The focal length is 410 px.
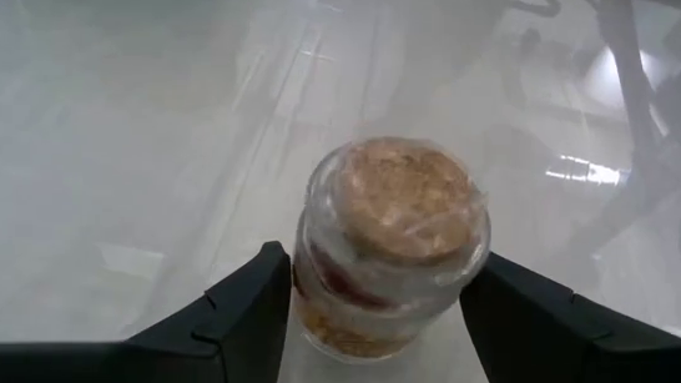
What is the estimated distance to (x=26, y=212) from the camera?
118mm

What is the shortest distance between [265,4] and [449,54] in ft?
0.344

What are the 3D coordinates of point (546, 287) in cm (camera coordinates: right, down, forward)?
(3.9, 1.8, 7.6)

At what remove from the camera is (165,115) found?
0.153 m

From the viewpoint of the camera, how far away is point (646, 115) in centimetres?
22.5

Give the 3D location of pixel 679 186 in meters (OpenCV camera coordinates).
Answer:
(0.159, -0.002, 0.190)

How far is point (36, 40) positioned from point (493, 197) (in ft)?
0.651

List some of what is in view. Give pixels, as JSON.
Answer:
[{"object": "small clear jar", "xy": [389, 251]}]

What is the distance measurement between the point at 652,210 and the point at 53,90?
0.250 meters

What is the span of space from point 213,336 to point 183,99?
125mm

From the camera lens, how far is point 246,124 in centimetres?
15.9

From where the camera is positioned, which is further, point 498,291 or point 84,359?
point 498,291

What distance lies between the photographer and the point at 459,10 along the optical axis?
26.0 cm

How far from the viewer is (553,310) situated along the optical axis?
0.067 meters

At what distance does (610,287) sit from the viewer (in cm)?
14.4

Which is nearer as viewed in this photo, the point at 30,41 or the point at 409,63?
the point at 30,41

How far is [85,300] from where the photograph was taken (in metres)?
0.106

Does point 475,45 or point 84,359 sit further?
point 475,45
